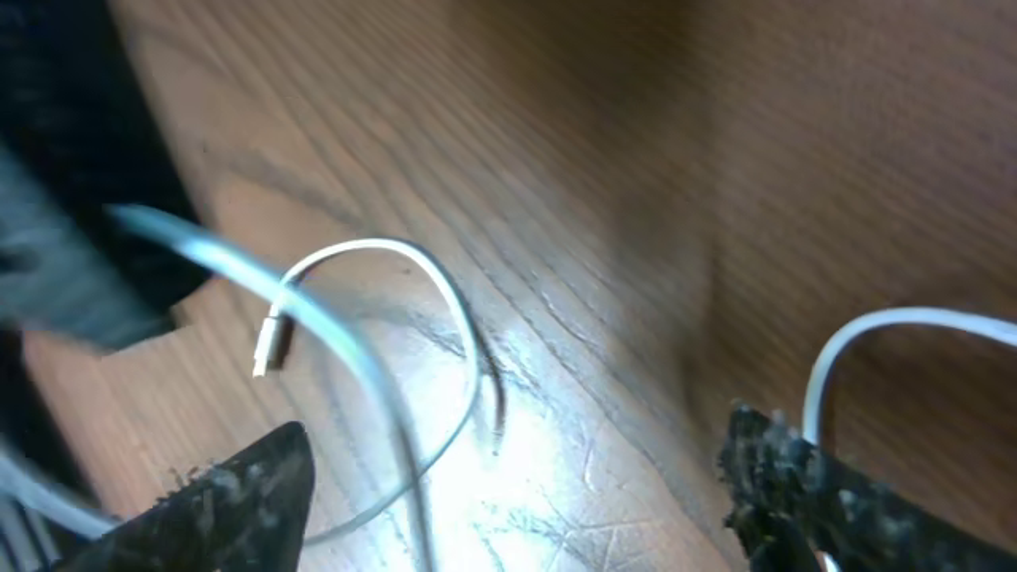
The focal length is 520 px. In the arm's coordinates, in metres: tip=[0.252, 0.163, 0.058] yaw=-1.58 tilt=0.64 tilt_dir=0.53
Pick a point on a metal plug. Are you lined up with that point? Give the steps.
Metal plug: at (267, 337)
Spot straight below the gripper: (583, 422)
Offset right in the picture ≈ -0.130 m
Offset up in the picture ≈ 0.025 m
Picture right, in the arm's axes = (cos(yaw), sin(yaw)) = (cos(-1.58), sin(-1.58)) = (-0.009, -1.000)
Picture up, in the arm's axes = (-sin(yaw), cos(yaw)) = (1.000, -0.009)
Move = offset right × picture right + offset up × picture up = -0.130 × (-0.009, -1.000) + 0.025 × (1.000, -0.009) = (0.026, 0.130) m
New position = tip + move = (0.252, 0.163) + (0.026, 0.130) = (0.278, 0.293) m
Length of the move = √(0.026² + 0.130²) = 0.133 m
Lined up (within 0.02 m)? 0.133 ≥ 0.02, so no
